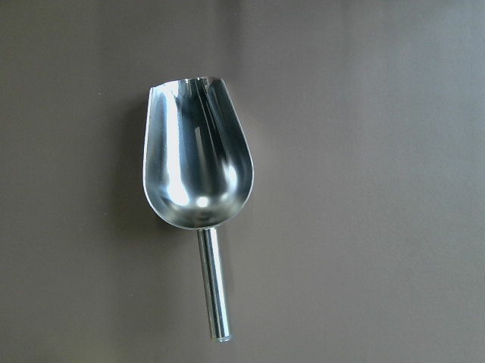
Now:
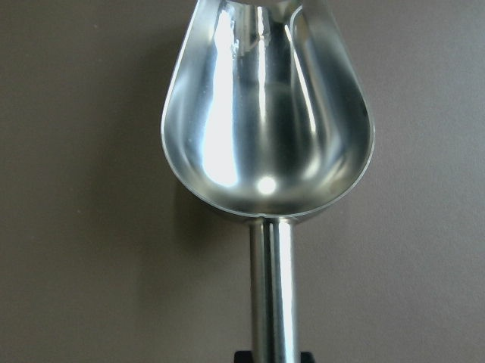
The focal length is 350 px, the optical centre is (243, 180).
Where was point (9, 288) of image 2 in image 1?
[72, 259]
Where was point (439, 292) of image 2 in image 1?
[306, 250]
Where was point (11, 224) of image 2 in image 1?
[67, 224]
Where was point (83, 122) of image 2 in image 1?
[98, 161]
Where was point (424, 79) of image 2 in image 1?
[307, 123]
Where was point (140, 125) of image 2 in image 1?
[133, 162]
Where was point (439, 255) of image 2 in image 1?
[307, 231]
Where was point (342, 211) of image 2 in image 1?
[254, 208]
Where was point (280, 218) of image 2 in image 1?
[210, 227]
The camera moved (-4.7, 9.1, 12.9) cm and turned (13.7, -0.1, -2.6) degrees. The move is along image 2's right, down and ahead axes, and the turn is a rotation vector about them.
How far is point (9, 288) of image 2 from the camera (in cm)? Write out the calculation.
Same point in image 1: (72, 259)
Lens distortion: small
Without the rotation = (72, 259) rotated by (-13.7, 0.1, 2.6) degrees = (52, 345)
Parallax in y = 345 - 288 = 57 px
Pixels from centre = 345 - 180 = 165 px
Depth = (focal length × move down - pixels from centre × move ahead) / parallax = (350 × 9.1 - 165 × 12.9) / 57 = (3185 - 2128.5) / 57 = 1056.5 / 57 = 18.5 cm
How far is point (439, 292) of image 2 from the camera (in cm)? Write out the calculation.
Same point in image 1: (306, 250)
Lens distortion: small
Without the rotation = (306, 250) rotated by (-13.7, 0.1, 2.6) degrees = (306, 346)
Parallax in x = 306 - 439 = -133 px
Pixels from centre = 306 - 243 = 63 px
Depth = (focal length × move right - pixels from centre × move ahead) / parallax = (350 × (-4.7) - 63 × 12.9) / (-133) = (-1645 - 812.7) / (-133) = -2457.7 / (-133) = 18.5 cm
